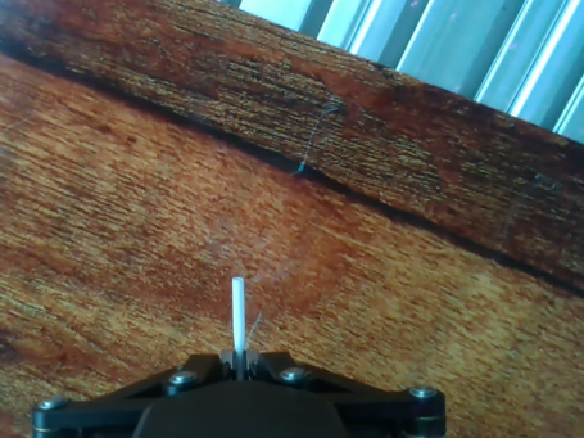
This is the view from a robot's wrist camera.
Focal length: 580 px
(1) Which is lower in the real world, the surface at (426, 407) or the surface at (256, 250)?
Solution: surface at (256, 250)
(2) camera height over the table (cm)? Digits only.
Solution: 28.4
